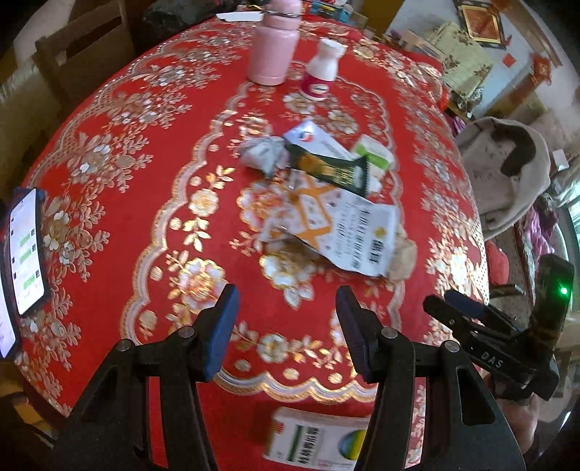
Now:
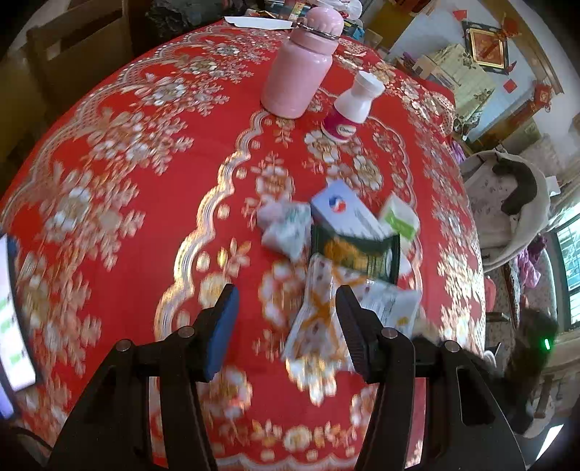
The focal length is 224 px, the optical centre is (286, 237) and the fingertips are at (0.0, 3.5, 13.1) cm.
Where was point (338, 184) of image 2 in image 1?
[309, 124]
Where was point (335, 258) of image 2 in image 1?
[305, 169]
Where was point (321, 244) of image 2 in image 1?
[293, 161]
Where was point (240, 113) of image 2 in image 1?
[229, 85]
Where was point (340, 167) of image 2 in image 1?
[315, 117]
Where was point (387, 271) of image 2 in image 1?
[356, 183]
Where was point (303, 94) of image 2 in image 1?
[278, 65]
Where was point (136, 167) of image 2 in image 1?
[147, 126]
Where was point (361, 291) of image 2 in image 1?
[332, 196]
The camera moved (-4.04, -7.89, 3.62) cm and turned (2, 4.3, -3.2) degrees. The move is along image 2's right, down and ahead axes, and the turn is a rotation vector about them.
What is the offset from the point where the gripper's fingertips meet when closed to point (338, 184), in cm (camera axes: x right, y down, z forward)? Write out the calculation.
Match in image 1: (309, 124)
Lens distortion: too large to triangulate
Depth by eye: about 22.8 cm
Right of the camera: about 5.4 cm
Down from the camera: about -5.6 cm
From the fingertips = (right, down, depth) - fingertips = (5.4, -5.6, 22.8) - (0.0, 3.5, 13.1) = (5.4, -9.1, 9.7) cm
Would closing now pinch that exact spot? no
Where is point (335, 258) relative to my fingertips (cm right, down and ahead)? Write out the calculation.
Match in image 1: (305, 169)
Lens distortion: small
With the camera's turn undone = (305, 169) rotated by (-2, -4.3, 3.2) degrees = (292, 178)
Disparity in y = 178 - 258 = -80 px
Pixels from centre = 178 - 237 = -59 px
Depth = (focal length * move down - pixels from centre * move ahead) / disparity = (224 * (-7.89) - (-59) * 3.62) / (-80) = (-1767.36 - (-213.58)) / (-80) = -1553.78 / (-80) = 19.4 cm
Right of the camera = (x - centre x) * depth / focal length = (335 - 286) * 19.4 / 224 = 4.2 cm
Down from the camera = (y - centre y) * depth / focal length = (258 - 237) * 19.4 / 224 = 1.8 cm
From the fingertips = (right, down, depth) - fingertips = (4.2, 1.8, 19.4) - (0.0, 3.5, 13.1) = (4.2, -1.7, 6.3) cm
Would closing now pinch that exact spot? no
